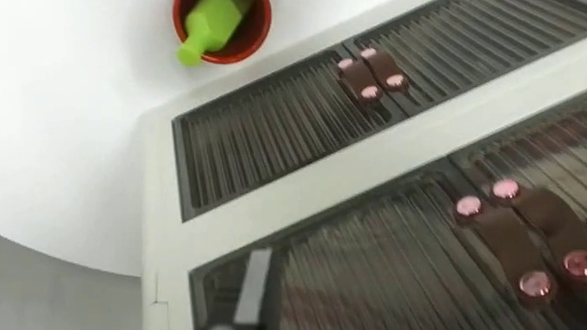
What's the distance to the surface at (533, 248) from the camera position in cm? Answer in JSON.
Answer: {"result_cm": 32.9}
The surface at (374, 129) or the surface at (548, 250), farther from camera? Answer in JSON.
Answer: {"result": "surface at (374, 129)"}
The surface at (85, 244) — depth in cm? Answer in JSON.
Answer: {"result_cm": 74.2}
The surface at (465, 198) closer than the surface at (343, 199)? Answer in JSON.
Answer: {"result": true}
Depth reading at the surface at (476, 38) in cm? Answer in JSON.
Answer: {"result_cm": 56.0}
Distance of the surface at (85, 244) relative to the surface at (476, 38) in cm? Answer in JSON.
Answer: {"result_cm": 49.7}
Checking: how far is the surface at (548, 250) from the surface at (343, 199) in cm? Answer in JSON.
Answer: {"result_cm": 16.0}
